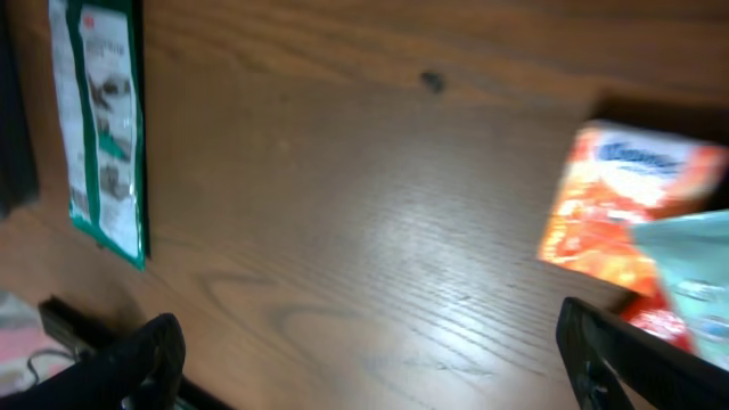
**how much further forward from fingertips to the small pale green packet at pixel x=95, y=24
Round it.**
~12 in

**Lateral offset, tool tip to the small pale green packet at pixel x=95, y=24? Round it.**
left by 9 in

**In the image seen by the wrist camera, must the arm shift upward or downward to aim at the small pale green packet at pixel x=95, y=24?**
up

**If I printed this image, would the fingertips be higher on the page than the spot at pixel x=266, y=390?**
yes

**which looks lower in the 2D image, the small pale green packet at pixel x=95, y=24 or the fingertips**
the fingertips

